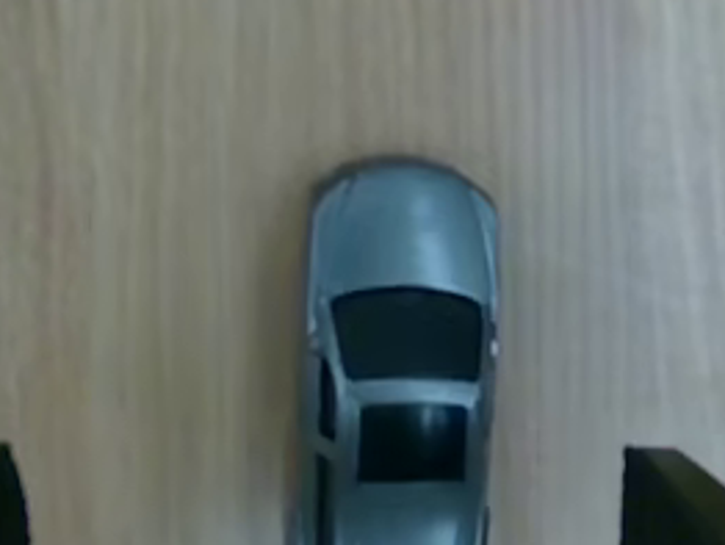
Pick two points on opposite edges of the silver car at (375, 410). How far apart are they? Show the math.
Actual span ≈ 2.4 cm
Edges: (303, 405), (491, 418)
Span in the image = √((491 − 303)² + (418 − 405)²) = 188 px
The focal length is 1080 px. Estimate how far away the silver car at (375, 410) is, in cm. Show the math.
Distance = focal length × actual span / span in the image = 1080 × 2.4 / 188 = 13.8 cm
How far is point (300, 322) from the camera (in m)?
0.15
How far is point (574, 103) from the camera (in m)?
0.16
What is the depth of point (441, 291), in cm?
14.0
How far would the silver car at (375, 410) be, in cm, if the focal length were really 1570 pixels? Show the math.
Distance = focal length × actual span / span in the image = 1570 × 2.4 / 188 = 20.0 cm
